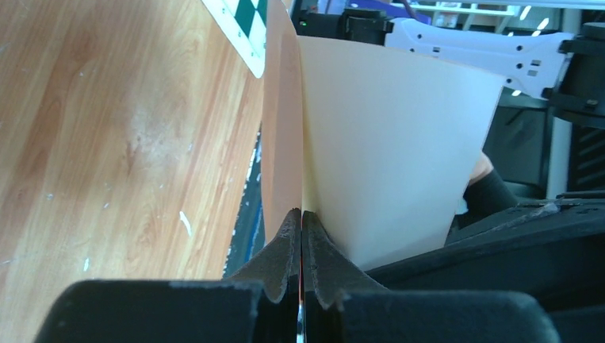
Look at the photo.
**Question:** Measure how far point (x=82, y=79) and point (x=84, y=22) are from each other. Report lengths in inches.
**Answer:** 1.2 in

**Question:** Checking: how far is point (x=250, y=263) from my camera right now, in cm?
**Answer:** 9.0 cm

